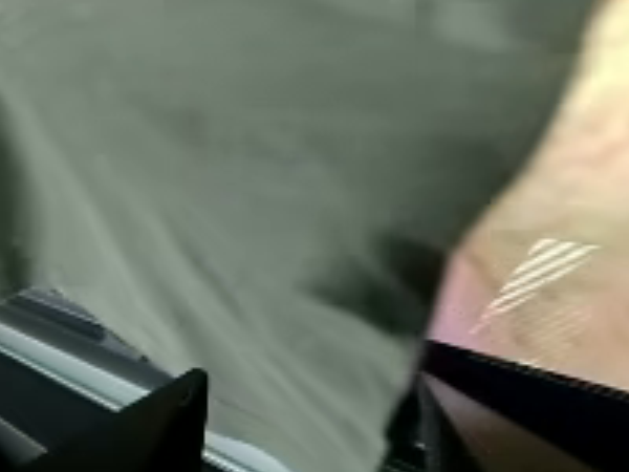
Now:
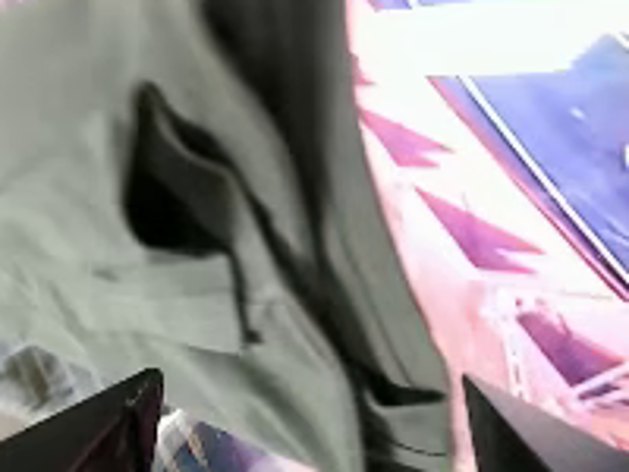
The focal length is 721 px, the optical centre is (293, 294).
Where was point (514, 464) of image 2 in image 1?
on the gripper
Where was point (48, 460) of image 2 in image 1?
on the gripper
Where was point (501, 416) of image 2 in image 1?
on the gripper
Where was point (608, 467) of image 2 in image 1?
on the gripper
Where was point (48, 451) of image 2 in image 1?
on the gripper
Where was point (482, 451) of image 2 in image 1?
on the gripper
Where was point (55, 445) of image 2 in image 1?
on the gripper
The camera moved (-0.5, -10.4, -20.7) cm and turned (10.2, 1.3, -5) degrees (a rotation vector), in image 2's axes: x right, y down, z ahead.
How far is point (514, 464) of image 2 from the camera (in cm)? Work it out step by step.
In image 1: it moves with the camera, so can't triangulate
Depth by eye: about 15.9 cm
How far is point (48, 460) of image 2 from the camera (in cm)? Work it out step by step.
In image 1: it moves with the camera, so can't triangulate
Depth by eye: about 14.2 cm
